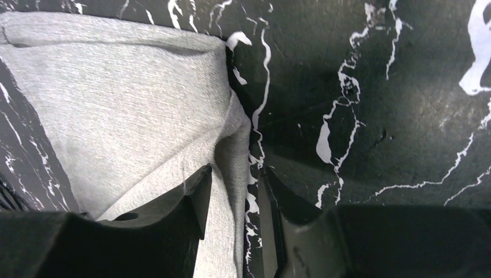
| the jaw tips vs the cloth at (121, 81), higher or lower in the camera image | lower |
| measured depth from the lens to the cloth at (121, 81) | 195 mm |
